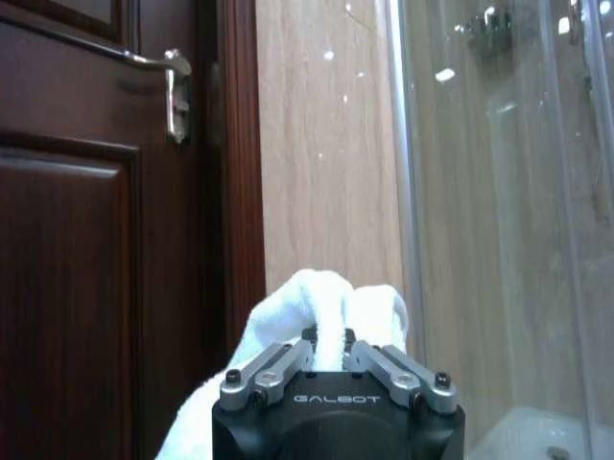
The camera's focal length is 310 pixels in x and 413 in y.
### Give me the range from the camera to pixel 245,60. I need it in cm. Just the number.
60.9

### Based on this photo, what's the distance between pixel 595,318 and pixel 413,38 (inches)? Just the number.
27.9

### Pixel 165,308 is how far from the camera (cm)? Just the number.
58.1

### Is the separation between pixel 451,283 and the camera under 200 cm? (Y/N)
Y

